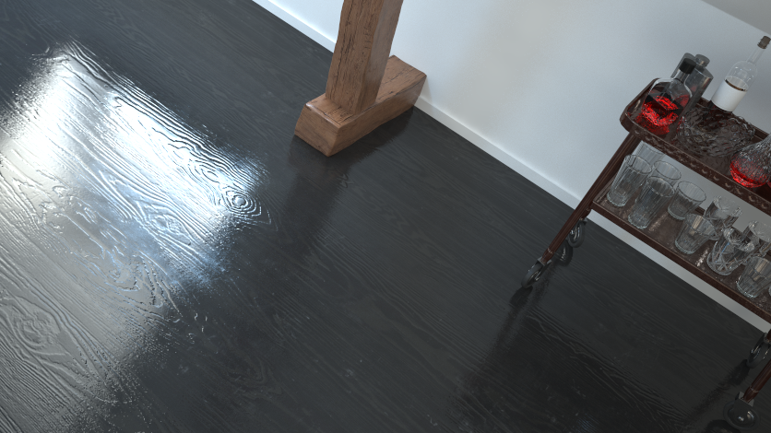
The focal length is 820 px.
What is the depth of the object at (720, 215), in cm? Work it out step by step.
Edges: (736, 205), (711, 240)
Actual size: about 13.4 cm
Size in the image = sqrt((736 - 711)^2 + (240 - 205)^2) = 43 px
Depth = focal length * actual size / size in the image = 820 * 13.4 / 43 = 255.5 cm
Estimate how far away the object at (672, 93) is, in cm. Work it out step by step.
Edges: (695, 57), (650, 123)
Actual size: about 23.4 cm
Size in the image = sqrt((695 - 650)^2 + (123 - 57)^2) = 80 px
Depth = focal length * actual size / size in the image = 820 * 23.4 / 80 = 239.8 cm
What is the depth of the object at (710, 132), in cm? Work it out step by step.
Edges: (684, 115), (745, 146)
Actual size: about 19.9 cm
Size in the image = sqrt((745 - 684)^2 + (146 - 115)^2) = 68 px
Depth = focal length * actual size / size in the image = 820 * 19.9 / 68 = 240.0 cm
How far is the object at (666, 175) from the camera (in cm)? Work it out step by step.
Edges: (658, 159), (643, 191)
Actual size: about 10.9 cm
Size in the image = sqrt((658 - 643)^2 + (191 - 159)^2) = 35 px
Depth = focal length * actual size / size in the image = 820 * 10.9 / 35 = 255.4 cm
